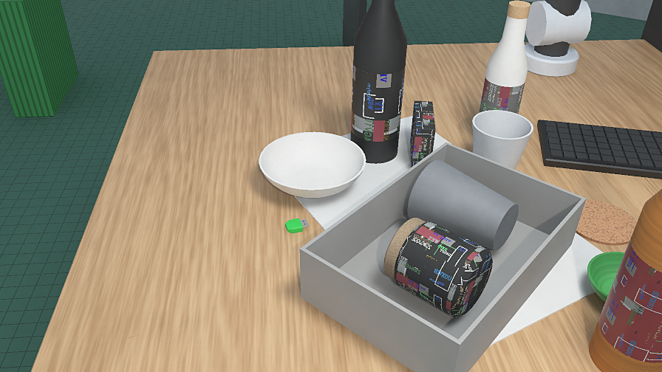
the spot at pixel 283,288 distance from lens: 28 in
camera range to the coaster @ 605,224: 32 in
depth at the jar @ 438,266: 25 in
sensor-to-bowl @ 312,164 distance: 36 in
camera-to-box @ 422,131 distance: 34 in
